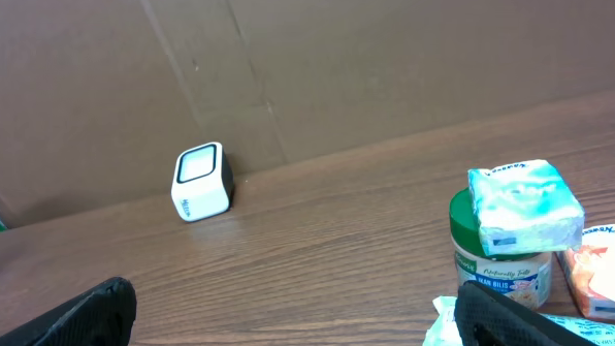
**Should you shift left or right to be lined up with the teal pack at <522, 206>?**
Right

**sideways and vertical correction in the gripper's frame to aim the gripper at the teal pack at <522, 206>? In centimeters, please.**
Right: 13.5 centimetres, then down: 3.0 centimetres

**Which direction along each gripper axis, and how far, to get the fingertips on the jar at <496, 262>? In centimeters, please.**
Right: 12.9 centimetres, then down: 7.2 centimetres, then forward: 10.2 centimetres

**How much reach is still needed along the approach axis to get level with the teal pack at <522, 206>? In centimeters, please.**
Approximately 10.3 centimetres

